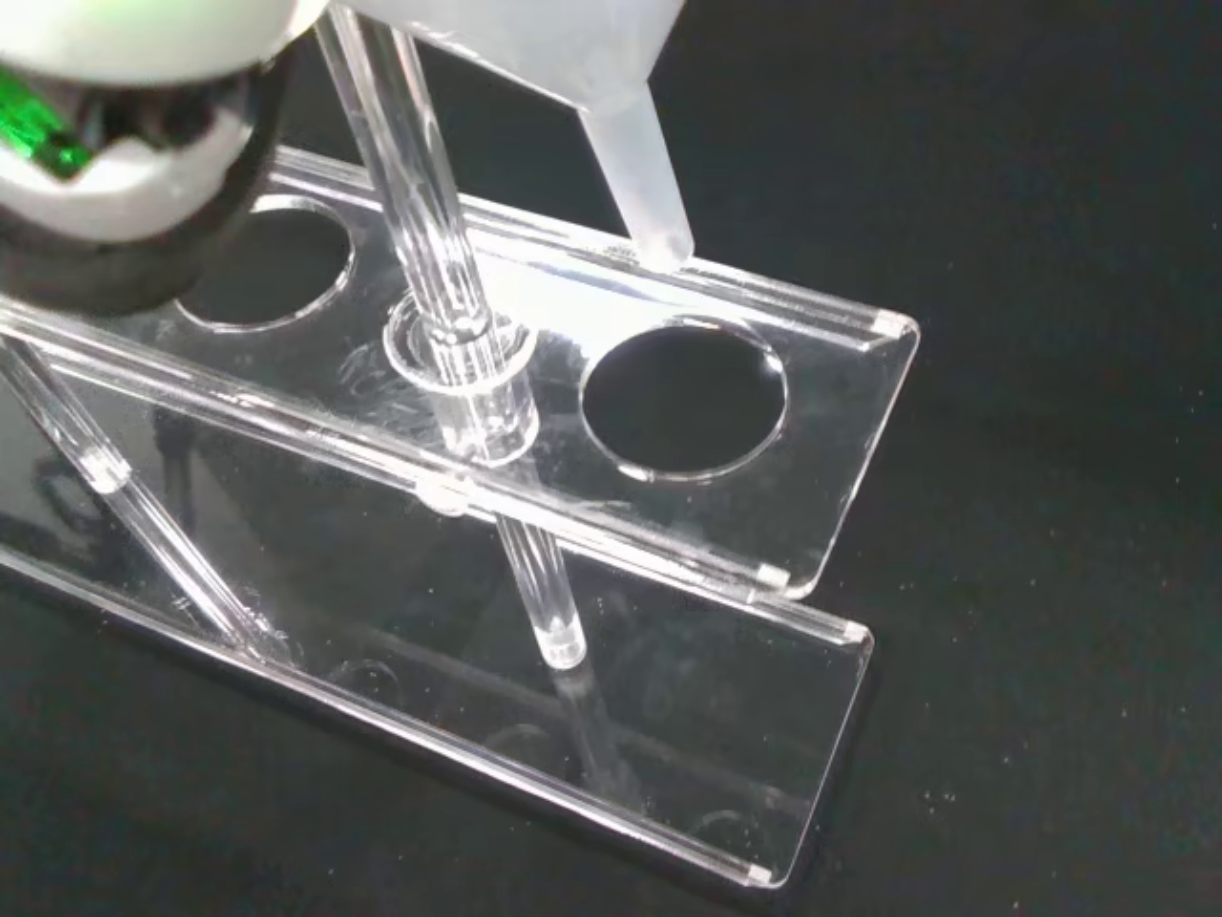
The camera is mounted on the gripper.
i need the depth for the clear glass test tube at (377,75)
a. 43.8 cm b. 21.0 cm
b. 21.0 cm
